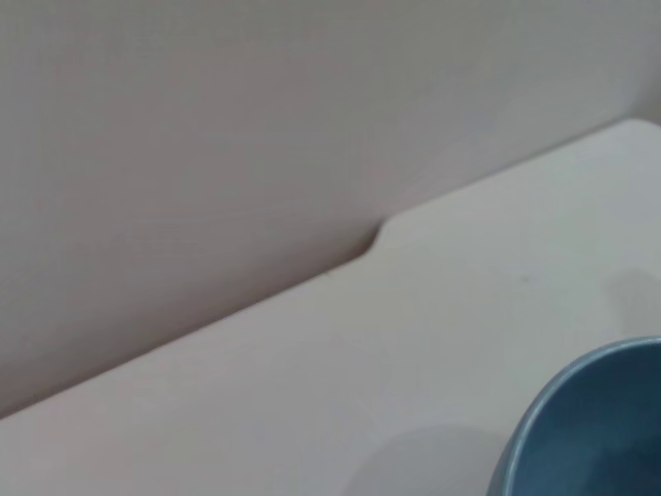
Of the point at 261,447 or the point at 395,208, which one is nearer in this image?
the point at 261,447

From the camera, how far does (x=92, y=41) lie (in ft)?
0.785

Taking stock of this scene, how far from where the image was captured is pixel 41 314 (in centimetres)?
31.0

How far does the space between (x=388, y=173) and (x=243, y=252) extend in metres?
0.116

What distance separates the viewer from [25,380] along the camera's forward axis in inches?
13.03

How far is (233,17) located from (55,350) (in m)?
0.193

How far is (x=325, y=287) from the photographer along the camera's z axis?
410 millimetres

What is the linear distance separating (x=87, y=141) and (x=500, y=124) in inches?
12.64

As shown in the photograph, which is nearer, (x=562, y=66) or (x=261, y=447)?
(x=261, y=447)

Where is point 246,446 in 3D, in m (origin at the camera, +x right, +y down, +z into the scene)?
(-0.038, 0.097, 0.313)

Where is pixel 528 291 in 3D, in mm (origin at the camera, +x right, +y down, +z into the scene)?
(141, 28, 435)

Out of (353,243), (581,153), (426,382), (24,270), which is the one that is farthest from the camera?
(581,153)

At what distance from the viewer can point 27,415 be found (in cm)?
31.2

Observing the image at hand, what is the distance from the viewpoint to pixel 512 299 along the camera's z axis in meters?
0.427

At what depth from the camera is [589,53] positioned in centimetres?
49.9

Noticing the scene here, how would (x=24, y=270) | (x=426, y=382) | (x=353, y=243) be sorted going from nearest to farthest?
(x=24, y=270) → (x=426, y=382) → (x=353, y=243)

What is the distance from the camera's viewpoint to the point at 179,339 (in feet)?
1.186

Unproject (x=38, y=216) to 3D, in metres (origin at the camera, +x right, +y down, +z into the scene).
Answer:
(-0.123, -0.015, 0.274)

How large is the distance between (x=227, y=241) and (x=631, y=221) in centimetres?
34.7

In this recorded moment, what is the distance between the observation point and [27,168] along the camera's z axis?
256 millimetres

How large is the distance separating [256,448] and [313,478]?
0.104 feet

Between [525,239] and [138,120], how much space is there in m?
0.316
